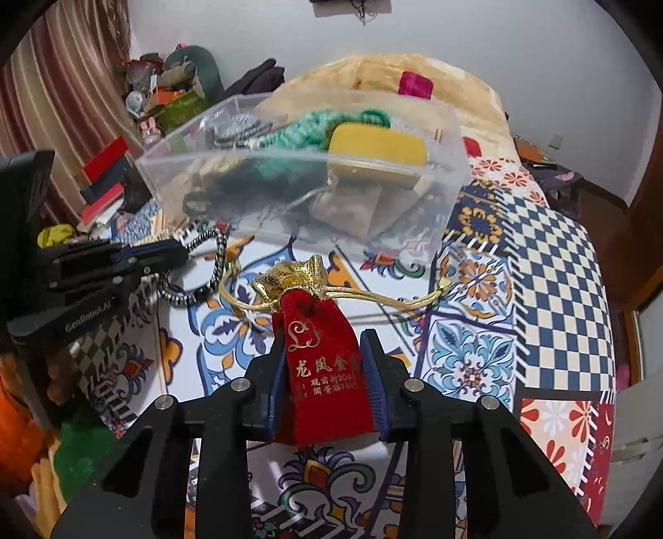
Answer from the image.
Of the point at (209, 107) and the point at (358, 280), the shallower in depth is the point at (358, 280).
Straight-line distance, the point at (304, 202) to the point at (384, 304): 0.079 m.
When the point at (384, 304) and the point at (300, 278) are compared by distance to the camera, the closer is the point at (300, 278).
From the viewpoint of this photo, the point at (205, 376) is 0.132 m away.
